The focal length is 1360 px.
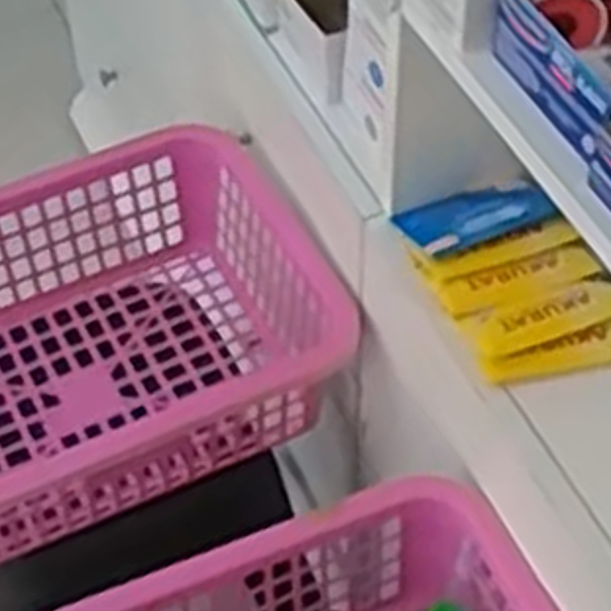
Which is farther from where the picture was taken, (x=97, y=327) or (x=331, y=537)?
(x=97, y=327)

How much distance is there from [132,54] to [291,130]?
622mm

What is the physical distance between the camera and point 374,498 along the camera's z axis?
39.23 inches

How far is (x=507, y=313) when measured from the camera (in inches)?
38.04

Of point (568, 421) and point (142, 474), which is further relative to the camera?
point (142, 474)

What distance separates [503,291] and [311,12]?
11.58 inches

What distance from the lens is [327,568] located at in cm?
101.9

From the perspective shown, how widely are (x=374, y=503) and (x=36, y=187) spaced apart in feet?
1.481

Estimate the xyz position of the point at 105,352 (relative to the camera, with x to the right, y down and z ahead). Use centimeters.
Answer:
(-18.9, 4.4, 127.2)

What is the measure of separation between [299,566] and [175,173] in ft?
1.458

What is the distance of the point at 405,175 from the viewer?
3.315ft

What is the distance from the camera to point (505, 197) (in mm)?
1017

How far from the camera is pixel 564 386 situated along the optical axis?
928 millimetres

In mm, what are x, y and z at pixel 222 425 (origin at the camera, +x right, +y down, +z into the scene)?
(-69, 100, 1128)

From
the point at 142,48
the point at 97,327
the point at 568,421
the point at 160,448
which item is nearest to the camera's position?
the point at 568,421

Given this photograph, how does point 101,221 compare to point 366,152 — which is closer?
point 366,152

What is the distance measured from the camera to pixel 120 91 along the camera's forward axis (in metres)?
1.949

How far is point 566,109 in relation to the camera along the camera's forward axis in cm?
76.9

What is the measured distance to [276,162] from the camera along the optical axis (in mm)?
1325

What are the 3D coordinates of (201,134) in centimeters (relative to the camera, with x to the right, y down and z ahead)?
(-9.9, -16.2, 127.9)

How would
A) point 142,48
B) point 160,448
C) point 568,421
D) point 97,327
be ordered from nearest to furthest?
point 568,421, point 160,448, point 97,327, point 142,48

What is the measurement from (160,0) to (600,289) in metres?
0.954

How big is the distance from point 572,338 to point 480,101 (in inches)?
7.45
